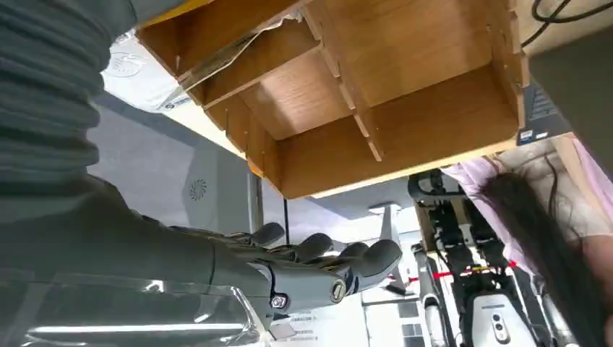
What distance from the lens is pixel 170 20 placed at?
21.5cm

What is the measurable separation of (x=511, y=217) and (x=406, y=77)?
746 mm

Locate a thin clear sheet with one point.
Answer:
(217, 51)

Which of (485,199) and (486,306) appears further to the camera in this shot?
(486,306)

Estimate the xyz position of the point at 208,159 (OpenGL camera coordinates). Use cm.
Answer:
(-40.1, 6.7, -127.2)

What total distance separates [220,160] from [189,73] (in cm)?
109.5

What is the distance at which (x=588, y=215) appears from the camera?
0.669m

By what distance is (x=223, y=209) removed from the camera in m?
1.213

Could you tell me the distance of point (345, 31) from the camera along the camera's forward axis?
219mm

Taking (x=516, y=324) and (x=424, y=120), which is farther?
(x=516, y=324)

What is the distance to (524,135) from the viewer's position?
51.2 cm

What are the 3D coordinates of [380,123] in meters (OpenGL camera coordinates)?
(0.061, 0.044, -0.261)

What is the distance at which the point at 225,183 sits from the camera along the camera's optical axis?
49.56 inches

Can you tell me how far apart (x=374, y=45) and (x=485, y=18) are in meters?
0.075

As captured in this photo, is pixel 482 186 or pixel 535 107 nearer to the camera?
pixel 535 107

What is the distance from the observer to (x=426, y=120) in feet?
0.802

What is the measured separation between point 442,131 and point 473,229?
1804 mm

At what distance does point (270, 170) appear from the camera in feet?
0.926
